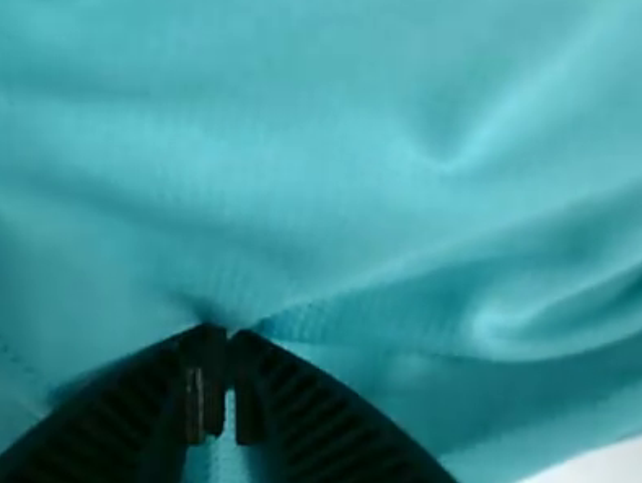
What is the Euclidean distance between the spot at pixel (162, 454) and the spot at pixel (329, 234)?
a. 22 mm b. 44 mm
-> b. 44 mm
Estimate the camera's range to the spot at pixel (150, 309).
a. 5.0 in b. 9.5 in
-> a. 5.0 in
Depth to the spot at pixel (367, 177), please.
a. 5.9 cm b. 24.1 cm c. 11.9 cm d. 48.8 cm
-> c. 11.9 cm
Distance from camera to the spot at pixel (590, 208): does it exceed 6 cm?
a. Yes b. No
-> a. Yes
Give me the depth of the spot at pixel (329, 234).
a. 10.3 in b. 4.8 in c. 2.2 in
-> b. 4.8 in
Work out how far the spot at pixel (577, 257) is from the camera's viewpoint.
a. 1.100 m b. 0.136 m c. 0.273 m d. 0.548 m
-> b. 0.136 m
